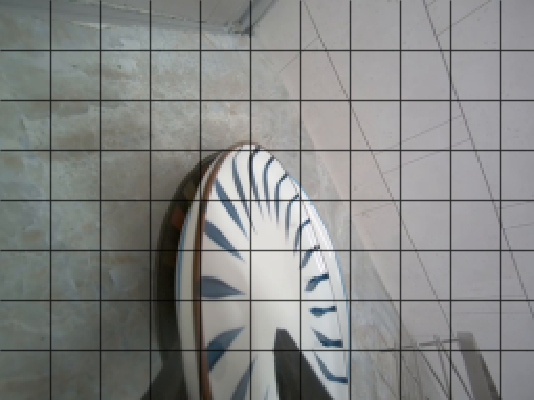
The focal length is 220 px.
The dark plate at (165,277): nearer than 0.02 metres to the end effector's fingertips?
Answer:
No.
